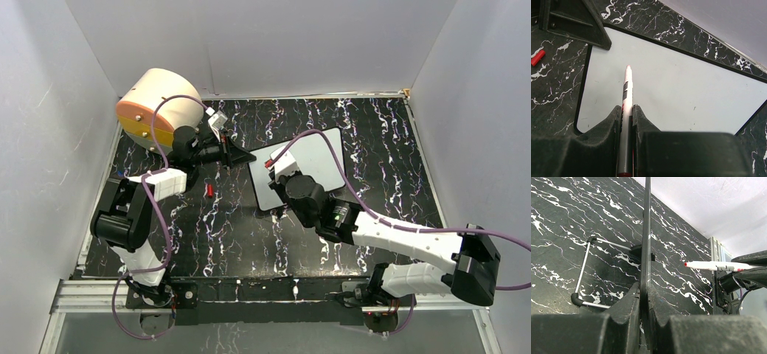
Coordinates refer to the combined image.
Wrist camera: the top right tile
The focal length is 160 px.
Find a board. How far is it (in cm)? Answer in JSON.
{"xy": [656, 85], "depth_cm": 24.9}
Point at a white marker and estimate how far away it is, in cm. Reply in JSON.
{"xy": [626, 88], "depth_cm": 16.0}
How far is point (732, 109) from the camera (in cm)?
27.1
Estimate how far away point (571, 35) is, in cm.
20.0
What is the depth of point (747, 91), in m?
0.252
